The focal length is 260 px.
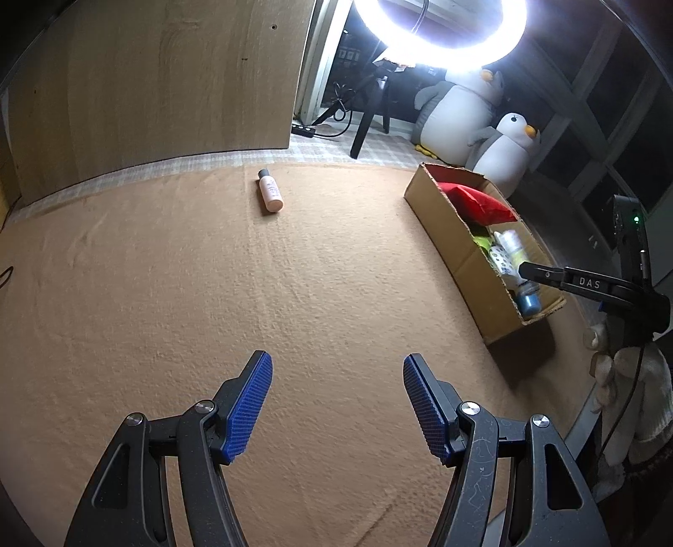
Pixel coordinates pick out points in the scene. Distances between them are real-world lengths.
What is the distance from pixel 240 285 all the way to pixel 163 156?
27.8cm

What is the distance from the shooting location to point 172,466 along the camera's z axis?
0.14 metres

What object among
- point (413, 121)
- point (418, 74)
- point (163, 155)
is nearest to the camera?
point (163, 155)

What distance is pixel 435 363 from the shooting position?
24.2cm

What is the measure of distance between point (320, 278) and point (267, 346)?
88mm

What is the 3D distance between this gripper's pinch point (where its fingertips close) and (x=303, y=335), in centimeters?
10.0

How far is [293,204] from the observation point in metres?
0.31

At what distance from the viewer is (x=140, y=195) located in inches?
10.09

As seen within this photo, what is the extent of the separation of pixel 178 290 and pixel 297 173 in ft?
0.75

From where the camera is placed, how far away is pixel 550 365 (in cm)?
28.4

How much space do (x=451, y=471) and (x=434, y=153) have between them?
0.58 m

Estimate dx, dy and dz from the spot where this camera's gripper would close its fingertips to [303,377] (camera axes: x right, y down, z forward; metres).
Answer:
(-0.028, 0.040, 0.075)

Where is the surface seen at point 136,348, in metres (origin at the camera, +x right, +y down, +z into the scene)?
(-0.178, 0.054, 0.173)

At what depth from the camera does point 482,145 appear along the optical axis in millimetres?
404

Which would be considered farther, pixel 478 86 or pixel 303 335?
pixel 478 86

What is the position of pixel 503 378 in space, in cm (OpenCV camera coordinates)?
(19.8, 11.0, 25.2)

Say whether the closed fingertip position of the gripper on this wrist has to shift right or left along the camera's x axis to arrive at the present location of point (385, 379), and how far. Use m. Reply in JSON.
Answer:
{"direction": "right", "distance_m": 0.043}

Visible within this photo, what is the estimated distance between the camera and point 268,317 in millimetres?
225

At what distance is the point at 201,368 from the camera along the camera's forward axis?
185 mm

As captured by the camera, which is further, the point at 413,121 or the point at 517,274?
the point at 413,121

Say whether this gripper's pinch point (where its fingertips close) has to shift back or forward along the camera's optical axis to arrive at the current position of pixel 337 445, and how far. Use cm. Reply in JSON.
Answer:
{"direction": "forward", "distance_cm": 5.1}

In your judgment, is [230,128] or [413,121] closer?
[230,128]

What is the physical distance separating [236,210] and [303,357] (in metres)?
0.19

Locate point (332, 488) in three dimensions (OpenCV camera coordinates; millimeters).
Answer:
(-4, 159, 161)

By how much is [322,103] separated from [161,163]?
0.33m

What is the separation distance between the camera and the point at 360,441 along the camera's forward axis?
0.615 feet

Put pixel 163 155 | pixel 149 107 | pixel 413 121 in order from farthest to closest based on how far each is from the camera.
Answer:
pixel 413 121 > pixel 163 155 > pixel 149 107
